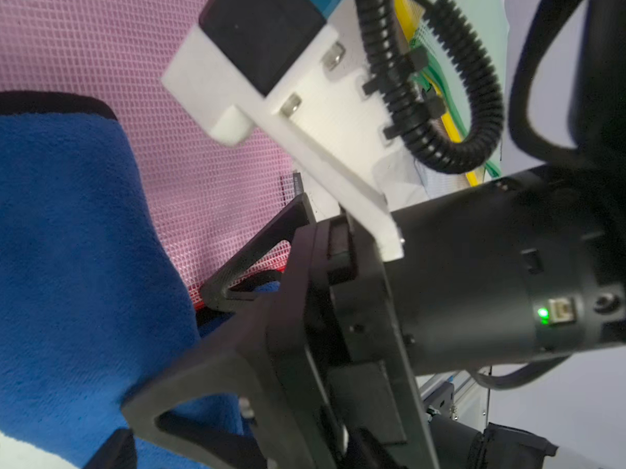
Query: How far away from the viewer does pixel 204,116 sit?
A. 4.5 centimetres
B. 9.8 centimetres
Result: B
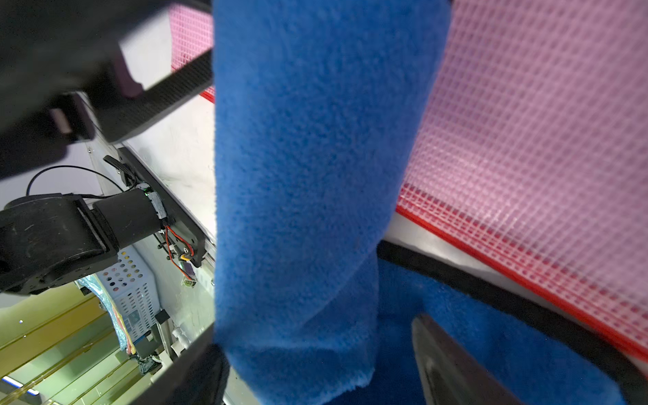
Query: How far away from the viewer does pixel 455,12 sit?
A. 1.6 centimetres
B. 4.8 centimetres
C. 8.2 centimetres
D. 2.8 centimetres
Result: C
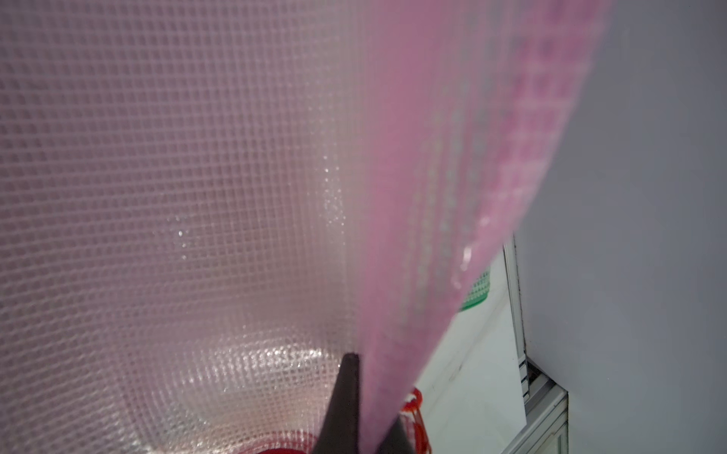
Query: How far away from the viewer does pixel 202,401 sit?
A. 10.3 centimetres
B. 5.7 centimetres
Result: A
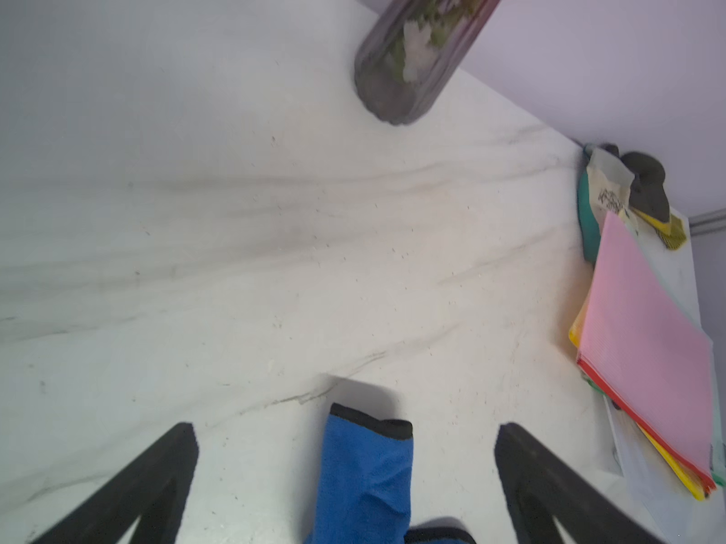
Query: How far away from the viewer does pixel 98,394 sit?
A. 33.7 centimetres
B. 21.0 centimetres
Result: B
